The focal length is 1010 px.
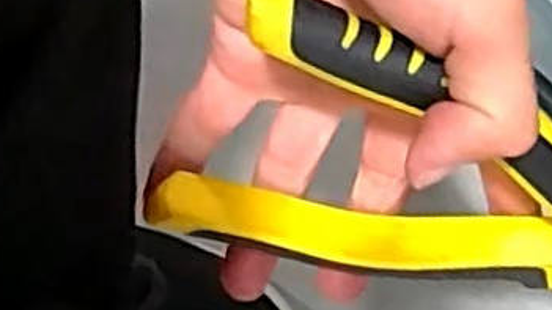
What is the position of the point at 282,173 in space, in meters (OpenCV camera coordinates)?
(0.002, 0.006, 0.304)

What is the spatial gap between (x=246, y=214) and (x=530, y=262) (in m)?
0.085

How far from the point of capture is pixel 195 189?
0.958 ft

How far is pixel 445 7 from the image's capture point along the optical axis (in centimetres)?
22.0

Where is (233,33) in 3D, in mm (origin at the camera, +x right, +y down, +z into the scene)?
(-11, -33, 281)

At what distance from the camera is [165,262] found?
1.697ft

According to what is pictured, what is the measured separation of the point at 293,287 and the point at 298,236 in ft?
0.801

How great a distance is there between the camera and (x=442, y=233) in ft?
0.980

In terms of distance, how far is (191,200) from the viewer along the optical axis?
0.289 meters

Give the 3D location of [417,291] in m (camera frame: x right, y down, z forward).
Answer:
(0.075, 0.073, 0.528)

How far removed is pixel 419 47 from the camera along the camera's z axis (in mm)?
240

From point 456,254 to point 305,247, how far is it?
45mm

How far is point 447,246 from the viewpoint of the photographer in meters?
0.296

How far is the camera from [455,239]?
0.973ft

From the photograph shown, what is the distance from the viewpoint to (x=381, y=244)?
297 millimetres
